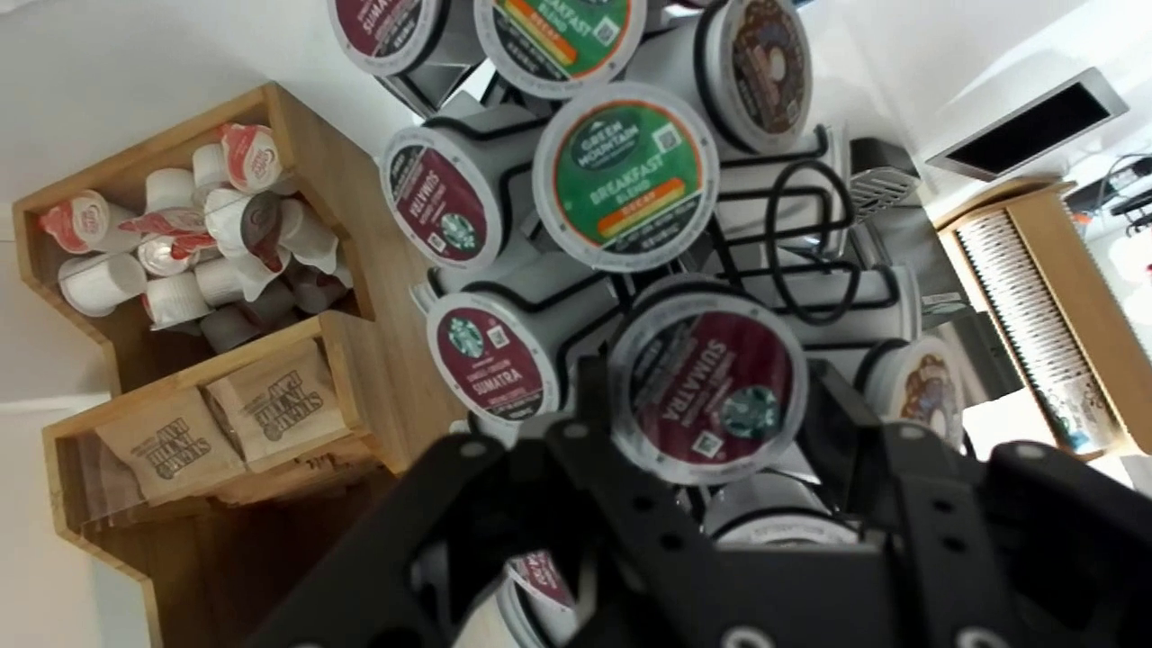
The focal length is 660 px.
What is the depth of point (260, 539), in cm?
42.7
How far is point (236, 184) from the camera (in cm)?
34.5
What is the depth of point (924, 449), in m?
0.12
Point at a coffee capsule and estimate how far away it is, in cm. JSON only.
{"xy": [702, 397], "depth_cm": 15.2}
